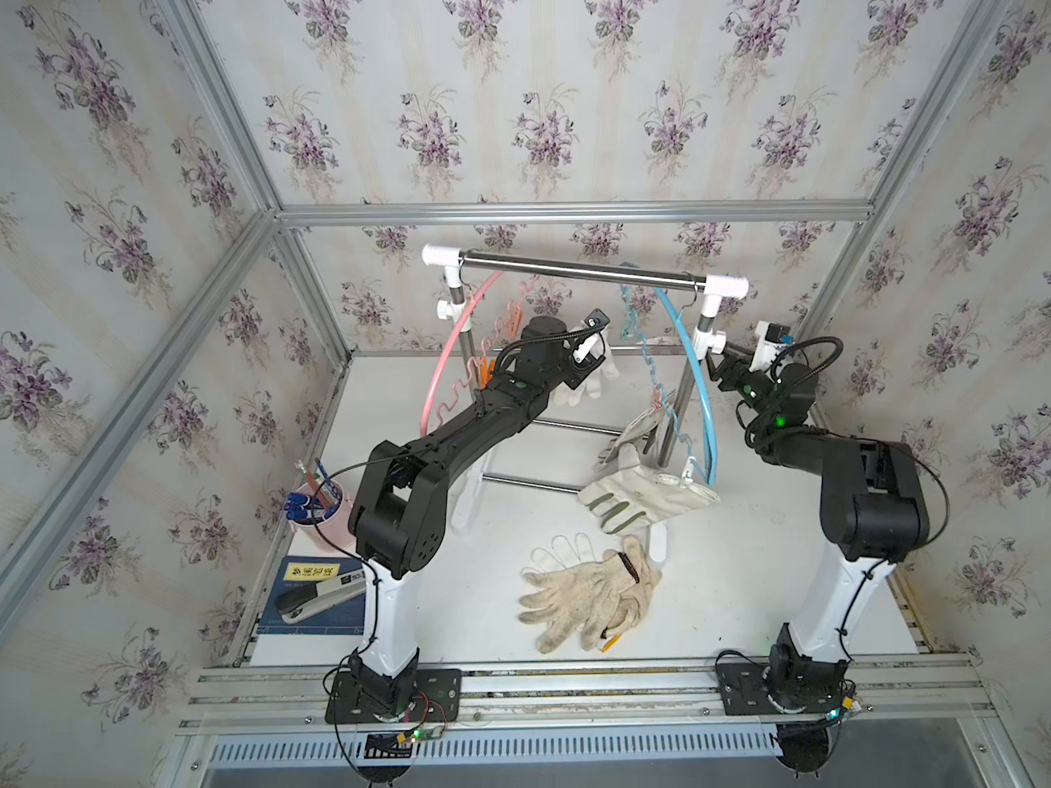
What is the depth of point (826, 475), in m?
0.575
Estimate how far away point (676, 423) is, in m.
0.861
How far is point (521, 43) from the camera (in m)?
0.784
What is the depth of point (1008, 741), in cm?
72.2
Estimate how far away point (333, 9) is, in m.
0.736
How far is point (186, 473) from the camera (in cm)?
76.1
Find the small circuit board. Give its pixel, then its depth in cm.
(400, 746), 73.2 cm
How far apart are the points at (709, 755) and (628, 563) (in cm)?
29.4
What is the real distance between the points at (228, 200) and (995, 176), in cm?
126.5
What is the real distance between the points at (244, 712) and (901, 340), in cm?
131.5
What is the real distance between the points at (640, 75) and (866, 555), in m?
0.809
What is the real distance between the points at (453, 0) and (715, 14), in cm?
40.8
